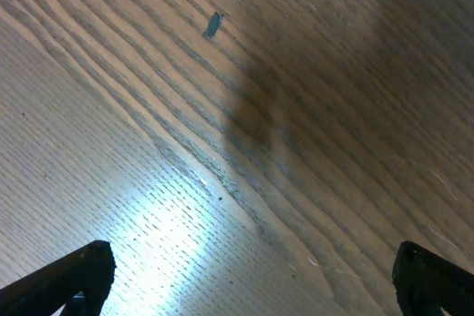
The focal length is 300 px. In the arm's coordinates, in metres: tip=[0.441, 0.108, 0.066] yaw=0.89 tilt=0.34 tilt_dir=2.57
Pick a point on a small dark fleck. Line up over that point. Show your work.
Small dark fleck: pixel (214, 24)
Where the gripper would land: (251, 194)
Gap right in the image ~ -0.021 m
Gap up in the image ~ 0.096 m
Image right, in the arm's axes = (cos(yaw), sin(yaw)) = (cos(0.89), sin(0.89)) = (0.629, 0.777)
Image up, in the arm's axes = (-sin(yaw), cos(yaw)) = (-0.777, 0.629)
Move = gap right * image right + gap up * image up = -0.021 * (0.629, 0.777) + 0.096 * (-0.777, 0.629) = (-0.088, 0.044) m
New position = tip + move = (0.441, 0.108) + (-0.088, 0.044) = (0.353, 0.152) m
Distance to move = sqrt((-0.088)**2 + 0.044**2) = 0.098 m
Already lined up (within 0.02 m)? 0.098 >= 0.02, so no
